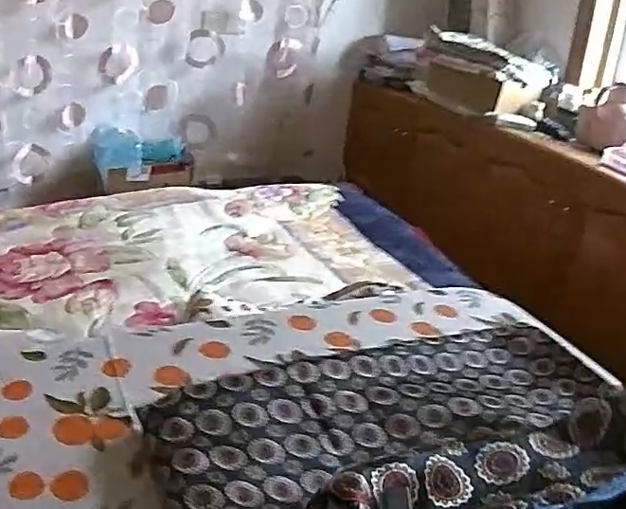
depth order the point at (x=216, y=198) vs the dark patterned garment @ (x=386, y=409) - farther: point at (x=216, y=198)
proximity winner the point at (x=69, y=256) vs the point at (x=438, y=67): point at (x=69, y=256)
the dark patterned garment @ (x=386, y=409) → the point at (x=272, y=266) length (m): 0.85
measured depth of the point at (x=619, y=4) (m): 1.65
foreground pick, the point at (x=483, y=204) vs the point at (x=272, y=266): point at (x=272, y=266)
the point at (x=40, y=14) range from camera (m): 1.66
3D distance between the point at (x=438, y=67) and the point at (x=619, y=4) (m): 0.68
